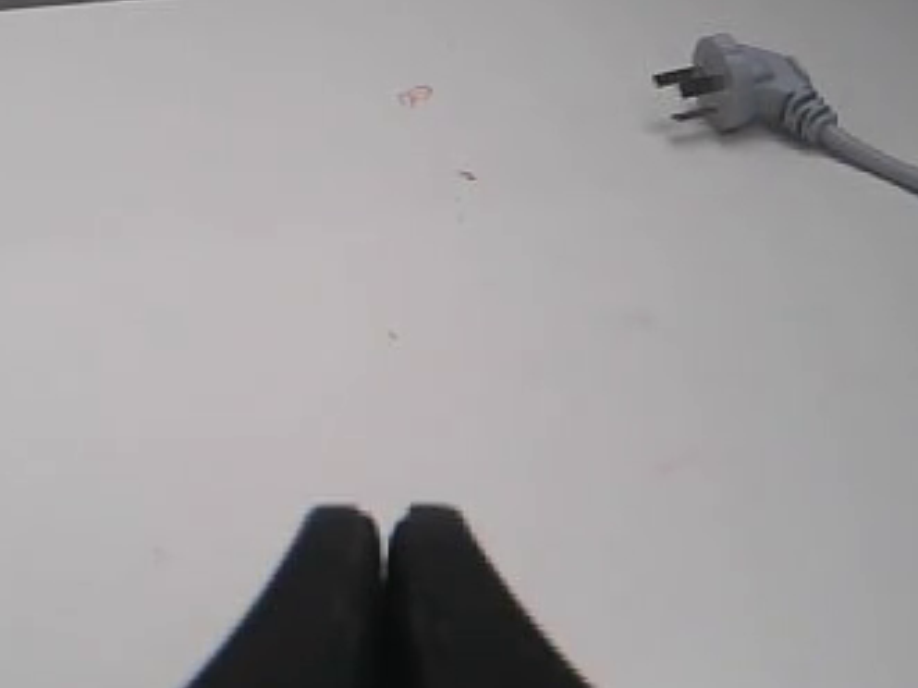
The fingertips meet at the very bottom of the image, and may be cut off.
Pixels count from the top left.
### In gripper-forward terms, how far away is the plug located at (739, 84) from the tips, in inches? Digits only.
15.6

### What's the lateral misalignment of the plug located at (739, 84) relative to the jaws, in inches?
right by 5.6

